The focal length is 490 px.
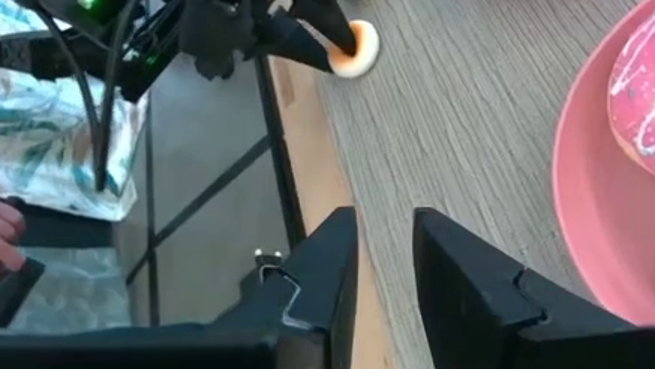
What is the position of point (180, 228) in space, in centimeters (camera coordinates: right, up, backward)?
(-66.4, -19.7, -225.5)

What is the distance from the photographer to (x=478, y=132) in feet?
1.003

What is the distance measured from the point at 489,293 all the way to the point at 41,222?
2.752 m

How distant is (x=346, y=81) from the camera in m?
0.407

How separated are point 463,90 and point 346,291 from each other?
272mm

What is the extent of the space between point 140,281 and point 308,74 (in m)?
2.209

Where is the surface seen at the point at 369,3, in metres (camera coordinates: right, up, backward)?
(0.036, 0.156, -0.410)

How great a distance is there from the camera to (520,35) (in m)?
0.299

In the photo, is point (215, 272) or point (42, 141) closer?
point (215, 272)

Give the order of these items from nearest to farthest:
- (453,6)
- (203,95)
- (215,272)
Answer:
(453,6)
(215,272)
(203,95)

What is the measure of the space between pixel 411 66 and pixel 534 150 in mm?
121

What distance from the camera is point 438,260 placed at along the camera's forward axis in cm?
8.6

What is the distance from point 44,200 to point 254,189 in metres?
1.264

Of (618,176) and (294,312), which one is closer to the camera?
(294,312)

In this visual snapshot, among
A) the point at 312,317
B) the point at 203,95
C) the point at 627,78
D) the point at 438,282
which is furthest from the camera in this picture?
the point at 203,95

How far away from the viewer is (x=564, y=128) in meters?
0.232

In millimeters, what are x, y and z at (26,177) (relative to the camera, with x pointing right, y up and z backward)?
(-1487, 36, -2453)

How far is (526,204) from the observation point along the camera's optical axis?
0.896ft

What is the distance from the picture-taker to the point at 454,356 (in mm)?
82

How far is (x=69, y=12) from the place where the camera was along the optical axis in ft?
0.984

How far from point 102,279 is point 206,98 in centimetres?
101.1

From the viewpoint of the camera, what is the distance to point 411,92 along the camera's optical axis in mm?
354
